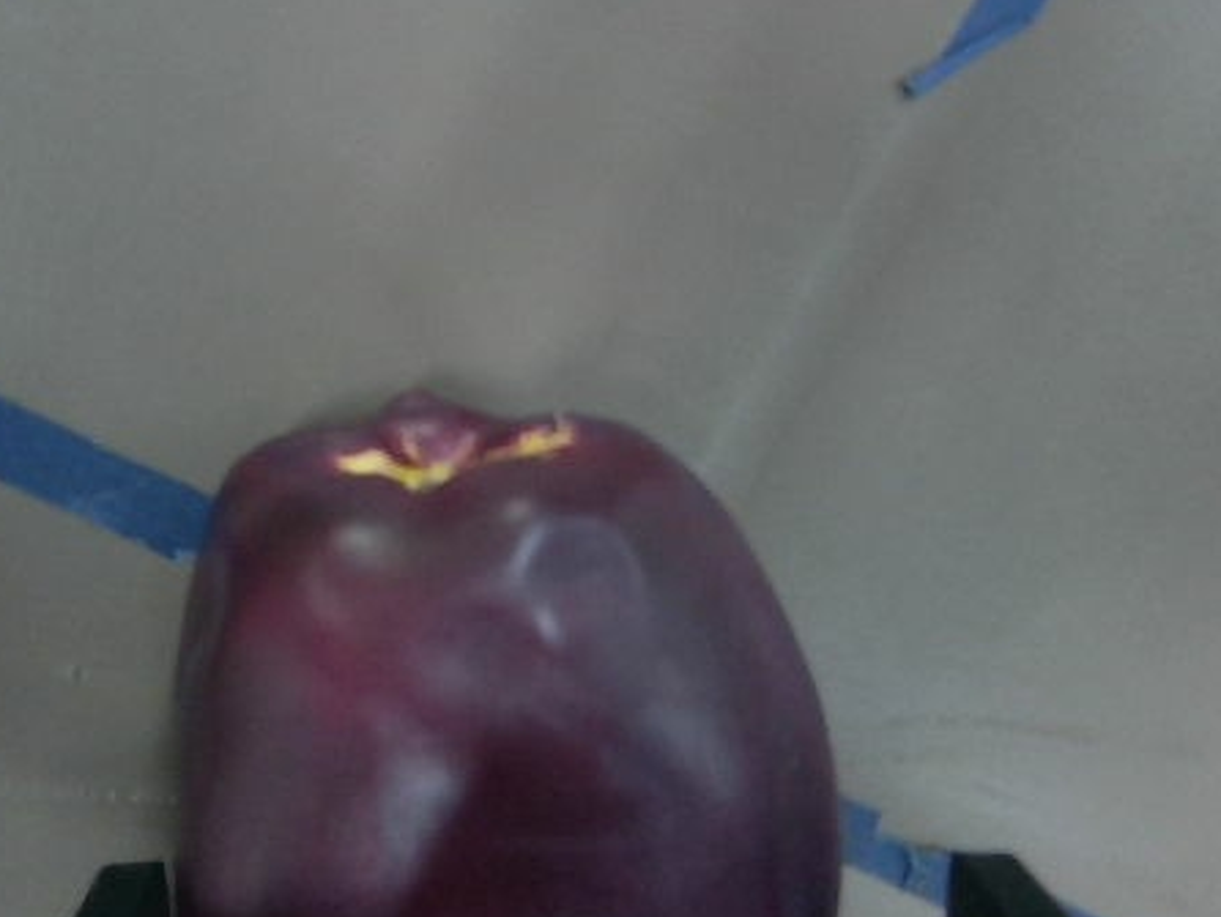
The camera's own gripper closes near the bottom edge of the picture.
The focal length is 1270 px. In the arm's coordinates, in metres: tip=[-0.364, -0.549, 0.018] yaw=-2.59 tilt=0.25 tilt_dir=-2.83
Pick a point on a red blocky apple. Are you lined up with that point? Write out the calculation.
Red blocky apple: pixel (513, 808)
Going straight down, the gripper lands at: (549, 884)
Offset right in the image ≈ -0.007 m
Offset up in the image ≈ 0.016 m
Image right, in the arm's axes = (cos(yaw), sin(yaw)) = (cos(-2.59), sin(-2.59)) = (-0.852, -0.524)
Image up, in the arm's axes = (-sin(yaw), cos(yaw)) = (0.524, -0.852)
Move = offset right * image right + offset up * image up = -0.007 * (-0.852, -0.524) + 0.016 * (0.524, -0.852) = (0.014, -0.010) m
Goal = tip + move = (-0.364, -0.549) + (0.014, -0.010) = (-0.350, -0.559) m
Length of the move = sqrt(0.014^2 + (-0.010)^2) = 0.017 m
Lined up (within 0.02 m)? 0.017 < 0.02, so yes
